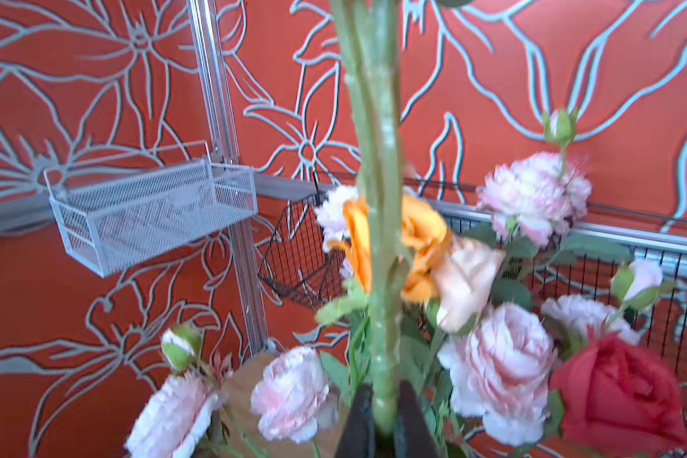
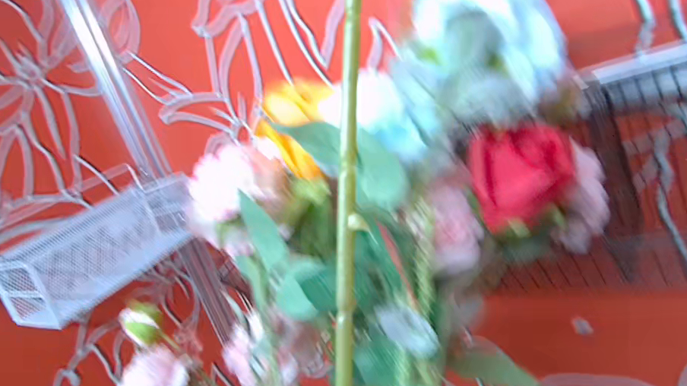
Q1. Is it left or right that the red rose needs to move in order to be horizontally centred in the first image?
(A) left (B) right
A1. A

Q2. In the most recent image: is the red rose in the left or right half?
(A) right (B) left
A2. A

